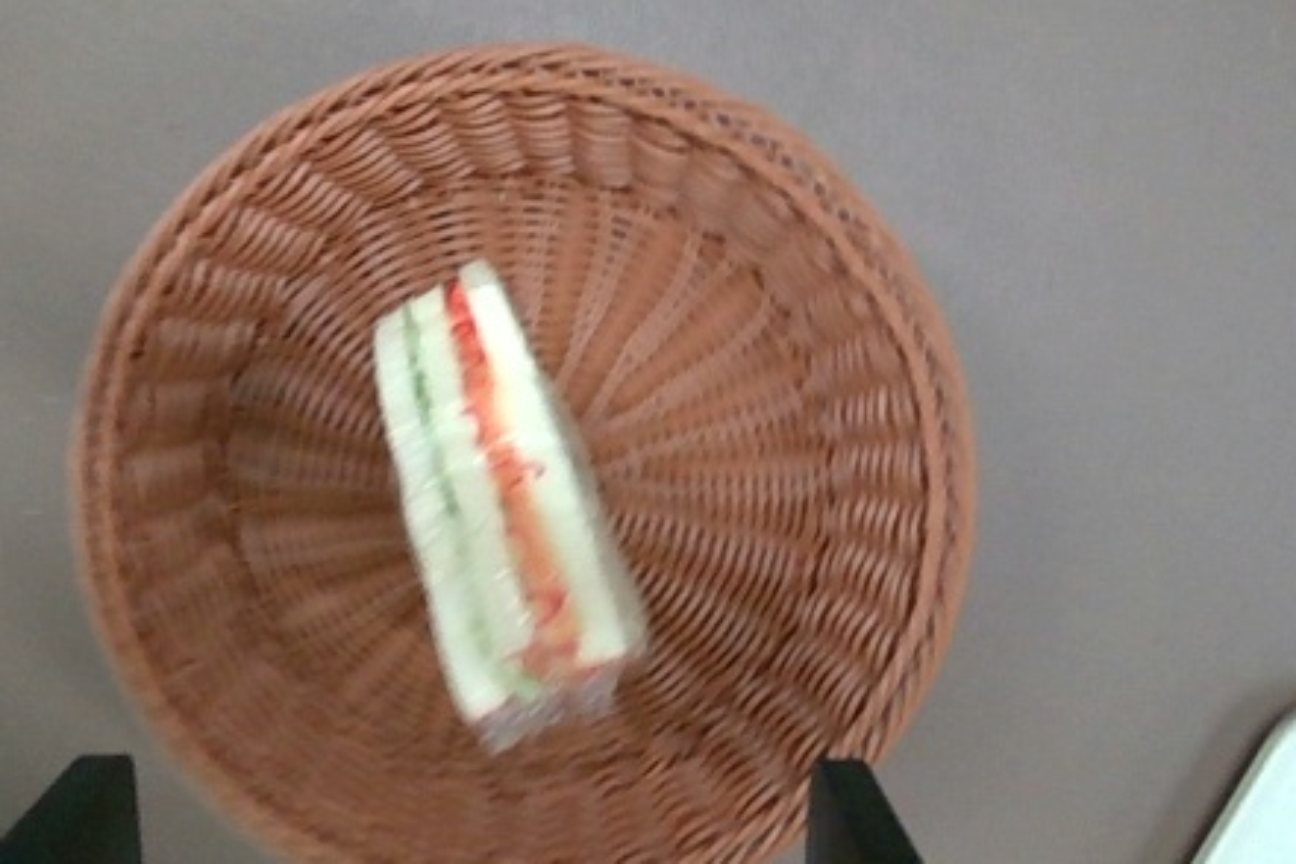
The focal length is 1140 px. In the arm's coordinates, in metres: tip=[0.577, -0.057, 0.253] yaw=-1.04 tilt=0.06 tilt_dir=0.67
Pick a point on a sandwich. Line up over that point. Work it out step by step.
Sandwich: pixel (495, 504)
Spot straight below the gripper: (523, 545)
Error right in the picture ≈ -0.008 m
Error up in the picture ≈ 0.010 m
Picture right, in the arm's axes = (cos(yaw), sin(yaw)) = (cos(-1.04), sin(-1.04)) = (0.506, -0.862)
Picture up, in the arm's axes = (-sin(yaw), cos(yaw)) = (0.862, 0.506)
Move = error right × picture right + error up × picture up = -0.008 × (0.506, -0.862) + 0.010 × (0.862, 0.506) = (0.005, 0.012) m
Target = tip + move = (0.577, -0.057) + (0.005, 0.012) = (0.582, -0.045) m
Length of the move = √(0.005² + 0.012²) = 0.013 m
Already lined up (within 0.02 m)? 0.013 < 0.02, so yes
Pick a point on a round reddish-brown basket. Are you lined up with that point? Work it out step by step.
Round reddish-brown basket: pixel (221, 456)
Spot straight below the gripper: (523, 545)
Error right in the picture ≈ -0.111 m
Error up in the picture ≈ 0.012 m
Picture right, in the arm's axes = (cos(yaw), sin(yaw)) = (cos(-1.04), sin(-1.04)) = (0.506, -0.862)
Picture up, in the arm's axes = (-sin(yaw), cos(yaw)) = (0.862, 0.506)
Move = error right × picture right + error up × picture up = -0.111 × (0.506, -0.862) + 0.012 × (0.862, 0.506) = (-0.046, 0.102) m
Target = tip + move = (0.577, -0.057) + (-0.046, 0.102) = (0.531, 0.045) m
Length of the move = √((-0.046)² + 0.102²) = 0.112 m
Lined up (within 0.02 m)? 0.112 ≥ 0.02, so no
